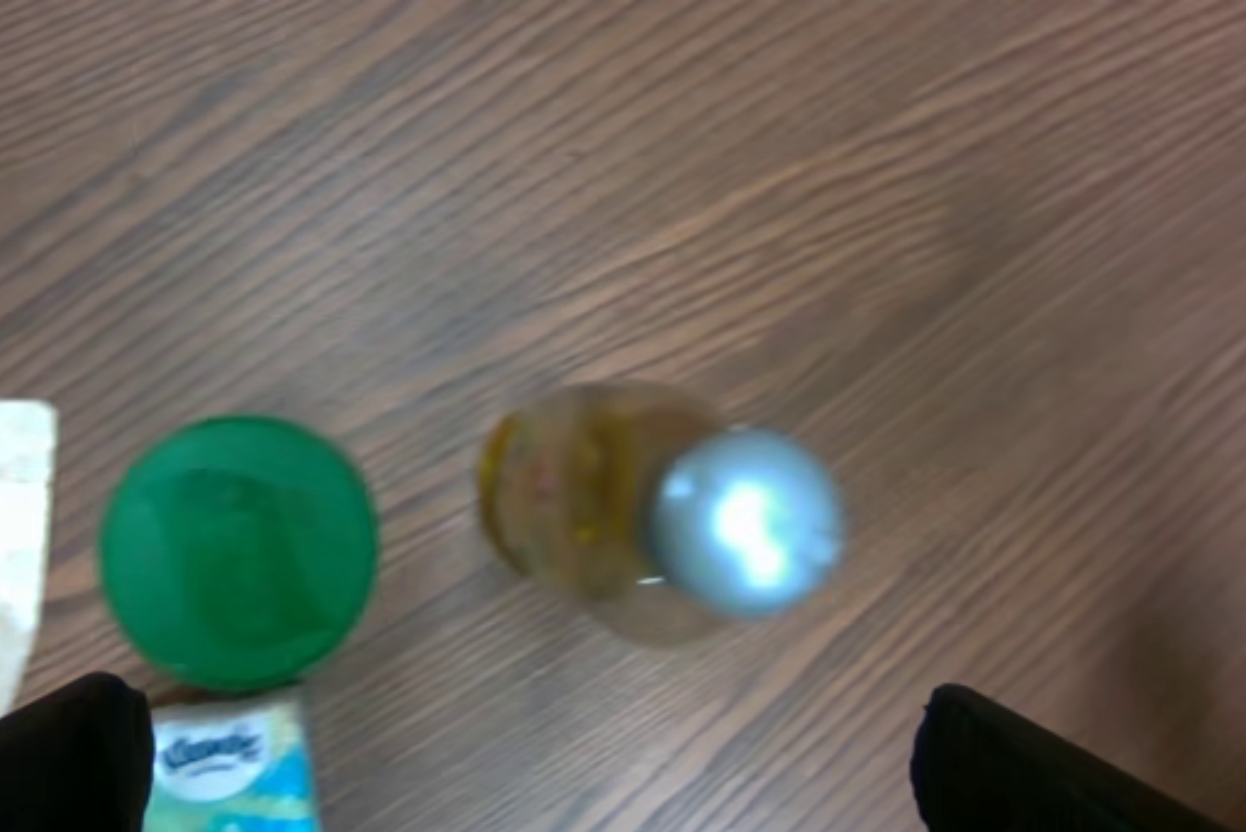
Which would survive longer if the image were gradually cropped from the left: the green lid or the yellow-liquid bottle @ <657, 511>?

the yellow-liquid bottle

Taking max over x of the image's centre point and the green lid, which would be picked, the centre or the object?

the centre

Which vertical line of a 3x3 composition grid lies closer to the teal-wrapped snack bag @ <230, 813>: left or right?

left

